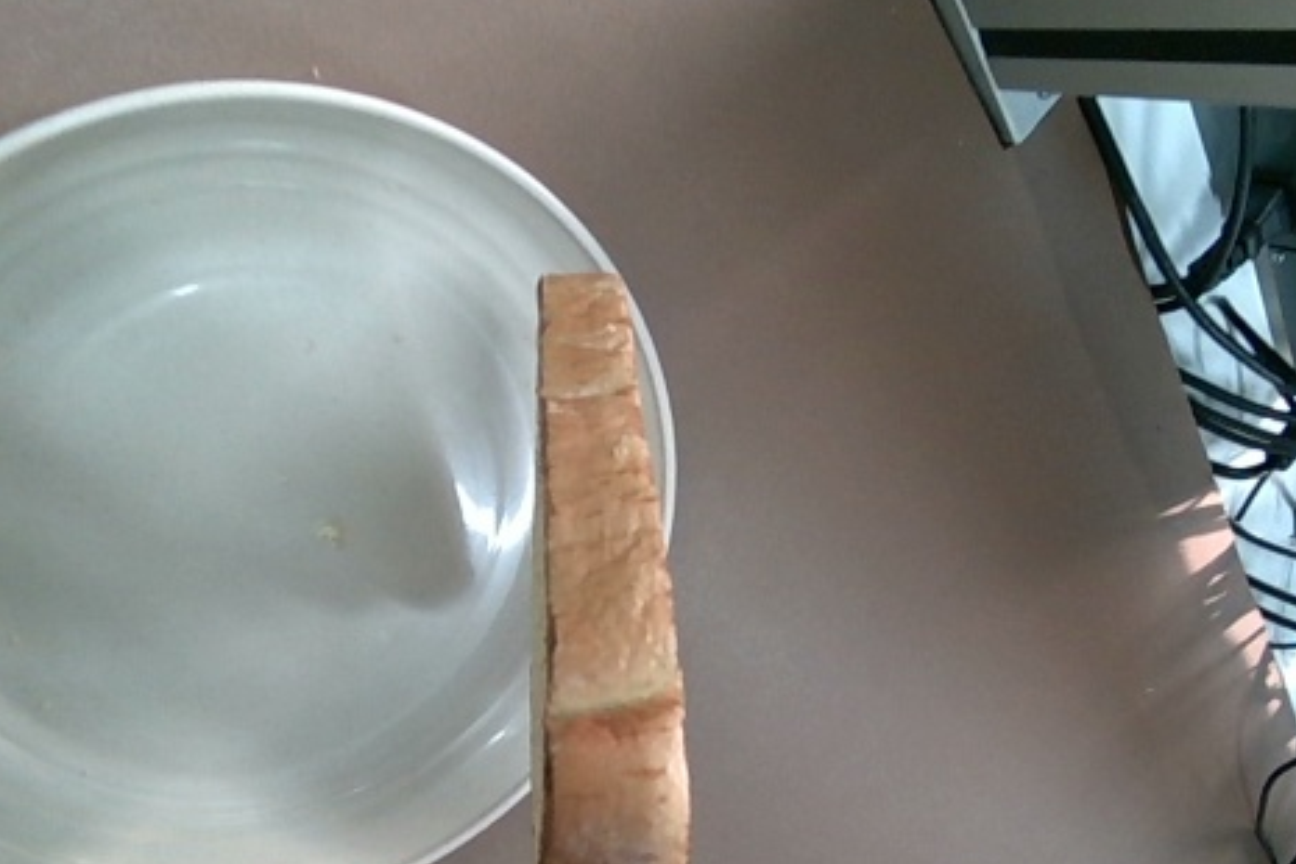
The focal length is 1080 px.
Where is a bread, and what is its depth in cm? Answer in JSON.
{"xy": [614, 790], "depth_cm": 11.4}
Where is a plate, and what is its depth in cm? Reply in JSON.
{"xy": [154, 413], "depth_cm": 23.8}
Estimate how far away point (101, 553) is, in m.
0.241
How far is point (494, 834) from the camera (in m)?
0.349
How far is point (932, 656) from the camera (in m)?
0.459
